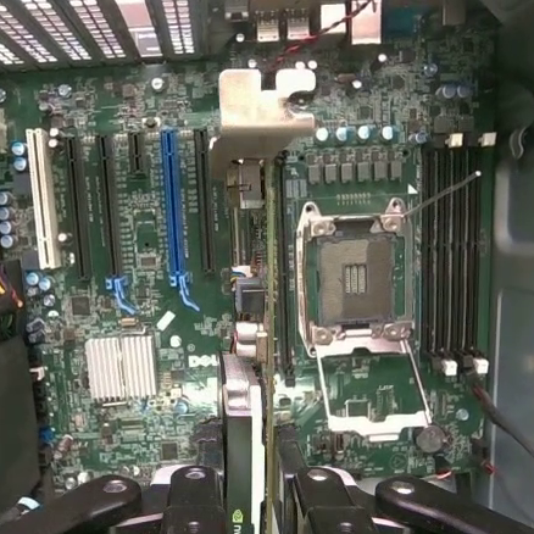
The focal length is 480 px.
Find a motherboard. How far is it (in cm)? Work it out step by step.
Position in the image: (142, 250)
Opposite edges: (26, 286), (490, 244)
Size in the image = √((490 − 26)² + (286 − 244)²) = 466 px
Actual size ≈ 30.6 cm
Distance from the camera = focal length × actual size ÷ size in the image = 480 × 30.6 ÷ 466 = 31.5 cm
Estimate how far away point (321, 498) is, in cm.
9.8
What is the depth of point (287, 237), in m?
0.311
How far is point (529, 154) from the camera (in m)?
0.279
